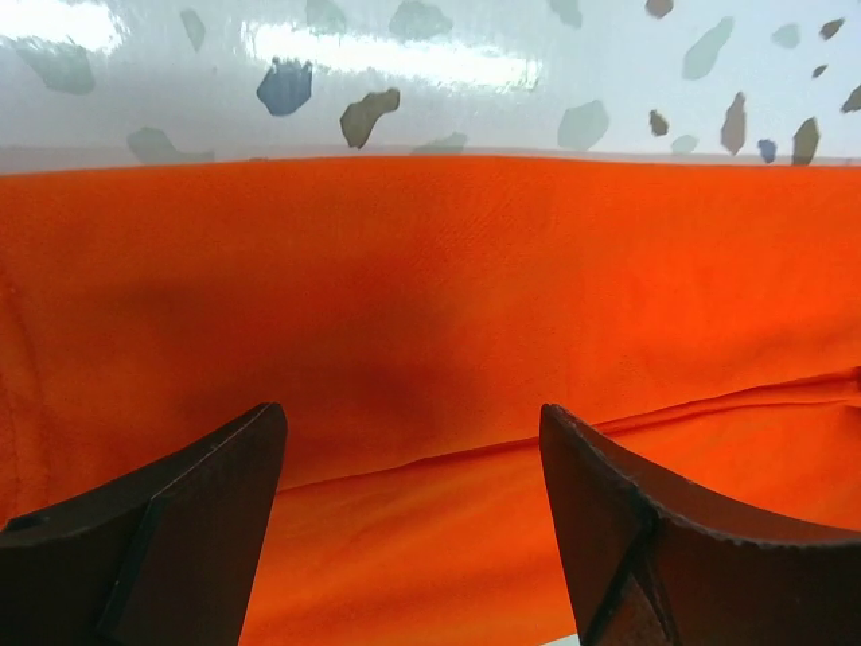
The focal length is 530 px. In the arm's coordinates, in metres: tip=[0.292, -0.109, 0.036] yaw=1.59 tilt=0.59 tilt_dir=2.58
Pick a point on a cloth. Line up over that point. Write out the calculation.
Cloth: pixel (410, 302)
Going straight down, the gripper lands at: (389, 381)
Offset right in the image ≈ 0.007 m
Offset up in the image ≈ 0.025 m
Image right, in the arm's axes = (cos(yaw), sin(yaw)) = (cos(1.59), sin(1.59)) = (-0.019, 1.000)
Image up, in the arm's axes = (-sin(yaw), cos(yaw)) = (-1.000, -0.019)
Move = offset right × image right + offset up × image up = 0.007 × (-0.019, 1.000) + 0.025 × (-1.000, -0.019) = (-0.025, 0.007) m
Goal = tip + move = (0.292, -0.109) + (-0.025, 0.007) = (0.267, -0.102) m
Length of the move = √((-0.025)² + 0.007²) = 0.026 m
Lined up before the move (within 0.02 m)? 0.026 ≥ 0.02, so no
